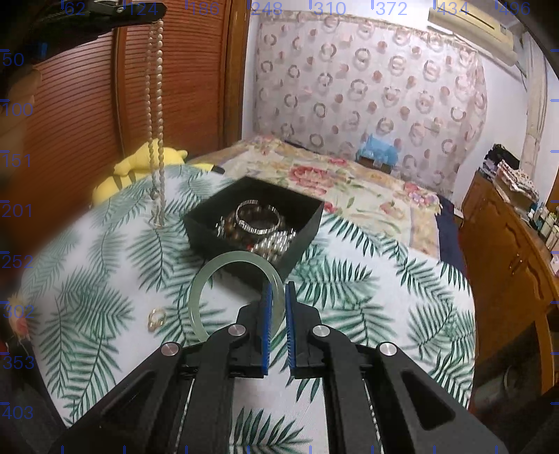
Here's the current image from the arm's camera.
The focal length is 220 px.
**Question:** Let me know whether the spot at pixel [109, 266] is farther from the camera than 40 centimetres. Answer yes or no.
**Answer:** no

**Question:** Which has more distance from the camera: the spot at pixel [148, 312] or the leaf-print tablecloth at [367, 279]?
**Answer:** the leaf-print tablecloth at [367, 279]

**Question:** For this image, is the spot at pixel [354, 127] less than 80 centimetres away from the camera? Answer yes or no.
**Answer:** no

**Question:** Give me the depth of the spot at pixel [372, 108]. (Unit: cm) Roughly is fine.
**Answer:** 155 centimetres

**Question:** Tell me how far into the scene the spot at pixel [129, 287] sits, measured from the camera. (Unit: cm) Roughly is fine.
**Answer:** 21 centimetres

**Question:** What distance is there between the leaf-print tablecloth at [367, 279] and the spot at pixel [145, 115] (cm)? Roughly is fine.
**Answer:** 111 centimetres

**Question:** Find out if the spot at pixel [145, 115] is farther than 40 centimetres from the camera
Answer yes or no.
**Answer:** yes

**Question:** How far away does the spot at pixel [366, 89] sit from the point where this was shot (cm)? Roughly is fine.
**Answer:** 147 centimetres

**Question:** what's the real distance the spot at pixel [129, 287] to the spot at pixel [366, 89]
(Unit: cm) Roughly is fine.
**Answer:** 209 centimetres

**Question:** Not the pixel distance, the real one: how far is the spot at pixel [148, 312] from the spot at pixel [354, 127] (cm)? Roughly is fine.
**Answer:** 207 centimetres

